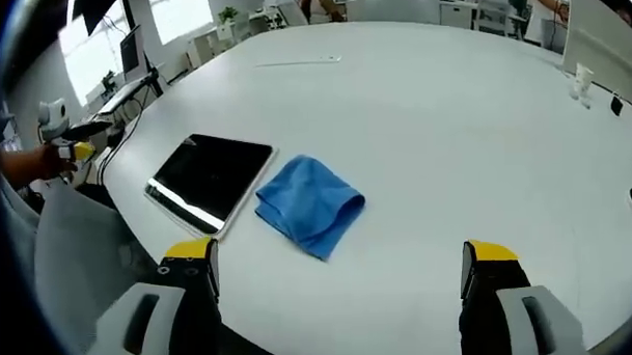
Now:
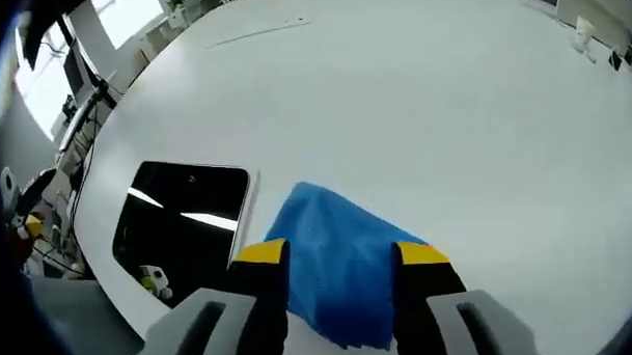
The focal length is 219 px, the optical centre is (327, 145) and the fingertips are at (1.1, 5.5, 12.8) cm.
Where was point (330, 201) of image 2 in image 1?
[315, 165]
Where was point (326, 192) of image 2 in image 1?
[315, 160]
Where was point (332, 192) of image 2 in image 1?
[318, 161]
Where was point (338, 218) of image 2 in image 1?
[317, 175]
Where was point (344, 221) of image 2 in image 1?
[320, 177]
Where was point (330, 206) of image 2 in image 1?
[314, 167]
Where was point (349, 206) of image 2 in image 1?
[325, 170]
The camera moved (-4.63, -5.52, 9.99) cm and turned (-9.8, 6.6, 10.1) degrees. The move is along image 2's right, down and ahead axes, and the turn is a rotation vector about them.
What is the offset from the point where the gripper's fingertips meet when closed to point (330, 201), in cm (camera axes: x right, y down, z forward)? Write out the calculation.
Match in image 1: (315, 165)
Lens distortion: small
Corrected for the turn = (315, 165) rotated by (9.8, -6.6, -10.1) degrees = (290, 132)
Shift in y = 132 - 201 = -69 px
Pixels from centre = 132 - 145 = -13 px
Depth = (focal length * move down - pixels from centre * move ahead) / shift = (219 * (-5.52) - (-13) * 9.99) / (-69) = (-1208.88 - (-129.87)) / (-69) = -1079.01 / (-69) = 15.6 cm
Right of the camera = (x - centre x) * depth / focal length = (330 - 327) * 15.6 / 219 = 0.2 cm
Down from the camera = (y - centre y) * depth / focal length = (201 - 145) * 15.6 / 219 = 4.0 cm
Offset = (right, down, depth) - fingertips = (0.2, 4.0, 15.6) - (1.1, 5.5, 12.8) = (-0.9, -1.5, 2.8) cm
Between the fingers? no
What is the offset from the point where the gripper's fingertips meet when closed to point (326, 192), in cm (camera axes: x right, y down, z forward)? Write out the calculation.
Match in image 1: (315, 160)
Lens distortion: small
Corrected for the turn = (315, 160) rotated by (9.8, -6.6, -10.1) degrees = (289, 127)
Shift in y = 127 - 192 = -65 px
Pixels from centre = 127 - 145 = -18 px
Depth = (focal length * move down - pixels from centre * move ahead) / shift = (219 * (-5.52) - (-18) * 9.99) / (-65) = (-1208.88 - (-179.82)) / (-65) = -1029.06 / (-65) = 15.8 cm
Right of the camera = (x - centre x) * depth / focal length = (326 - 327) * 15.8 / 219 = -0.1 cm
Down from the camera = (y - centre y) * depth / focal length = (192 - 145) * 15.8 / 219 = 3.4 cm
Offset = (right, down, depth) - fingertips = (-0.1, 3.4, 15.8) - (1.1, 5.5, 12.8) = (-1.2, -2.1, 3.0) cm
Between the fingers? no
